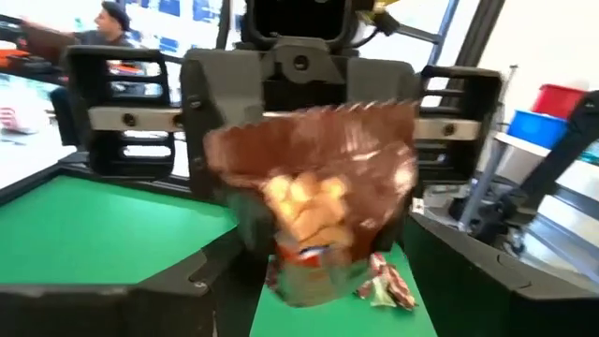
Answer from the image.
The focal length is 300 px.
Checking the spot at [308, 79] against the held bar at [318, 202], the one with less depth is the held bar at [318, 202].
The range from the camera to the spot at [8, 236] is 0.416 metres.
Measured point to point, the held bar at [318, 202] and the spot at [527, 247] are 3.350 metres apart.
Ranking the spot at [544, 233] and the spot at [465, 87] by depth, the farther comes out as the spot at [544, 233].
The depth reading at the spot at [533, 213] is 0.671 metres.
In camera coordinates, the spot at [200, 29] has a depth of 2.966 metres.
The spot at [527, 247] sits 2.670 metres from the camera.
